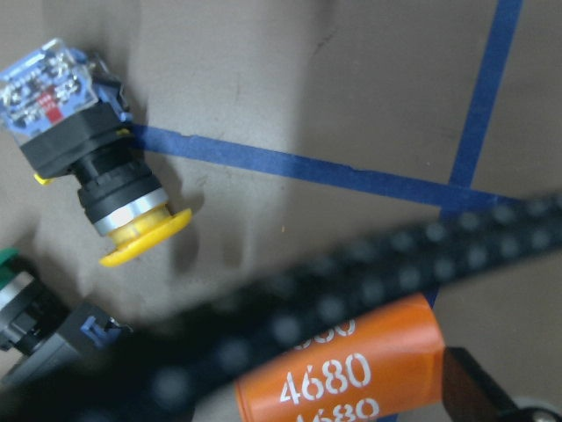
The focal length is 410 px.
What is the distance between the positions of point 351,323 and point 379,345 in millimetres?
14

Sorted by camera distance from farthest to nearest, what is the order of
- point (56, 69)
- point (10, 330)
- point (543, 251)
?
point (543, 251)
point (10, 330)
point (56, 69)

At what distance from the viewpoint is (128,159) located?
153 mm

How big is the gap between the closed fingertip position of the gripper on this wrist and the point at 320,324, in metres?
0.01

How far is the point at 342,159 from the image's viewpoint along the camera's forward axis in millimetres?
173

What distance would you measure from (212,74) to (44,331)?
123mm

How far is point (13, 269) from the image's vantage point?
0.574 feet

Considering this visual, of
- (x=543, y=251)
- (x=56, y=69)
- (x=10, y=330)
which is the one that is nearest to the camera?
(x=56, y=69)

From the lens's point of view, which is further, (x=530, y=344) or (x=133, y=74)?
(x=530, y=344)

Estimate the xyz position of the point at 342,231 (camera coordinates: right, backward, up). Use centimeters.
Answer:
(2.6, -18.1, -0.8)

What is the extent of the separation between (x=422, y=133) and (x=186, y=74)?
3.93 inches

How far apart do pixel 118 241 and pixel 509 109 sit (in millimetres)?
164

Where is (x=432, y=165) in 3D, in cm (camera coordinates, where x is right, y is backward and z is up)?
(6.4, -17.4, 2.0)

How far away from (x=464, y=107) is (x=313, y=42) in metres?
0.07

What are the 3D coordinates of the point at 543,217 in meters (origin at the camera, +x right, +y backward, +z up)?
(0.116, -0.181, -0.002)

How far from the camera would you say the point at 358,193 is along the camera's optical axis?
17.7cm

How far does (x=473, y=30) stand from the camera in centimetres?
16.1

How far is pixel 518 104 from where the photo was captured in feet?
0.55

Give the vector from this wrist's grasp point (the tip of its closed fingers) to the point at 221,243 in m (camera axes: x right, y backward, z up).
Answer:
(-0.040, -0.021, 0.044)

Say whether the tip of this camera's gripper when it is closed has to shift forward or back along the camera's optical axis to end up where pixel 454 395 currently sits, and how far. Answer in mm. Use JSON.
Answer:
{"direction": "back", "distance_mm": 24}

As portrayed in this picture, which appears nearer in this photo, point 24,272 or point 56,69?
point 56,69

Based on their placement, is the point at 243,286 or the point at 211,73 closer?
the point at 211,73

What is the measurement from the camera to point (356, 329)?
0.518 feet

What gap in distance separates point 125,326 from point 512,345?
185 millimetres

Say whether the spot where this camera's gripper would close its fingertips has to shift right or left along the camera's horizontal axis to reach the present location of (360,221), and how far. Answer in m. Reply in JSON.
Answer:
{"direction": "right", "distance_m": 0.022}

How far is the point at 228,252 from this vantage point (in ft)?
0.60

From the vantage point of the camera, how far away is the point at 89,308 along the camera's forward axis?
0.18 metres
